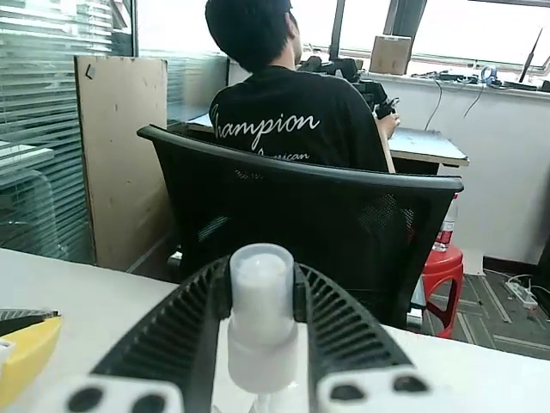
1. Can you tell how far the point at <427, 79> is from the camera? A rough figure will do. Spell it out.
Seven feet.
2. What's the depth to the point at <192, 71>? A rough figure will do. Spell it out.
Six feet.
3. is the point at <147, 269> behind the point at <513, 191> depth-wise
No.
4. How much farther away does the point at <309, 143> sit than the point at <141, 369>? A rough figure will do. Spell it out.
Two feet.
